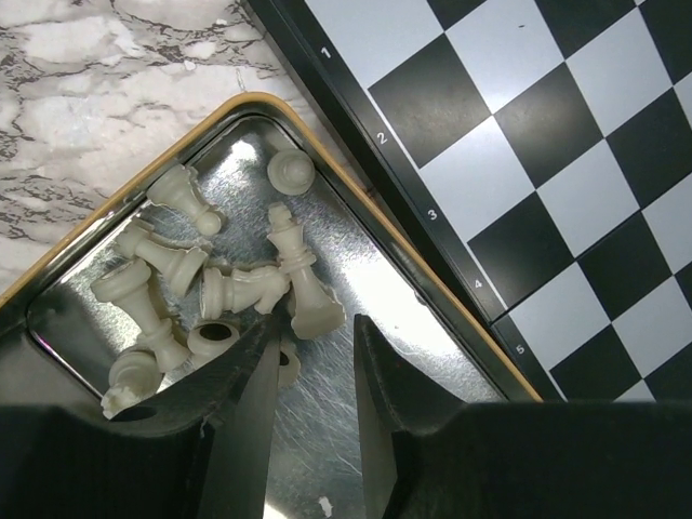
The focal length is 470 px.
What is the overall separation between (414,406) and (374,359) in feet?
0.086

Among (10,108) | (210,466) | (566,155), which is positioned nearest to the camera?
(210,466)

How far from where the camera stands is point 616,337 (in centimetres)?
18.7

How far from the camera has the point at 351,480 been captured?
19.3 cm

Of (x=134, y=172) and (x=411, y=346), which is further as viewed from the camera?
(x=411, y=346)

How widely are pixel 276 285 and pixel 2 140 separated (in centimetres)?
10.0

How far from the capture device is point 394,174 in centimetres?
15.8

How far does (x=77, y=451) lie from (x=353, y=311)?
0.471ft

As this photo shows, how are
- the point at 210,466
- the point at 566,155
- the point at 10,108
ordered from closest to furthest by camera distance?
the point at 210,466 → the point at 10,108 → the point at 566,155

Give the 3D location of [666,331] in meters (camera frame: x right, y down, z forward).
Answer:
(0.131, 0.029, 0.191)

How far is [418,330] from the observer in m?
0.184

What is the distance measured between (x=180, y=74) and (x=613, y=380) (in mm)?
202

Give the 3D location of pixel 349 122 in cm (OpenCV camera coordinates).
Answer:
(0.1, -4.4, 15.3)

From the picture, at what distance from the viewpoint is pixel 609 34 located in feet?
0.535

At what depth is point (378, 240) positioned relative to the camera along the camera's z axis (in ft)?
0.567

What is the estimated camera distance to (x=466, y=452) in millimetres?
37

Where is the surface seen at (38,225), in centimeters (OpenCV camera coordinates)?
(-10.4, -1.2, 15.6)

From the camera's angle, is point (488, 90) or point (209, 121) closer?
point (209, 121)

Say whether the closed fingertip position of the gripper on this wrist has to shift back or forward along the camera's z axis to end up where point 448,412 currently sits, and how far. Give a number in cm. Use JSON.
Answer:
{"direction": "back", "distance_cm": 7.6}

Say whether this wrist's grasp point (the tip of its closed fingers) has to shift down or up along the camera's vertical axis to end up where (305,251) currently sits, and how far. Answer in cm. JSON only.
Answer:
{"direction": "up", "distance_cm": 2.3}

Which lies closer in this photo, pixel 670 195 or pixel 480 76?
pixel 480 76

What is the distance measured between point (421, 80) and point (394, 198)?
0.129ft

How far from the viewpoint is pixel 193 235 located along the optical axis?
0.160 metres

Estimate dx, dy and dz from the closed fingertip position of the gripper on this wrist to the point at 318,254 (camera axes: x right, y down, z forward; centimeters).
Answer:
(0.0, -2.2, 2.3)

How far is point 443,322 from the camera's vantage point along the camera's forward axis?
18.4 cm

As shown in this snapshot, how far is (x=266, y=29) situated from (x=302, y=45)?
0.48 inches

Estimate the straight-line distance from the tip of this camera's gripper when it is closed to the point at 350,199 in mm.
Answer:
46
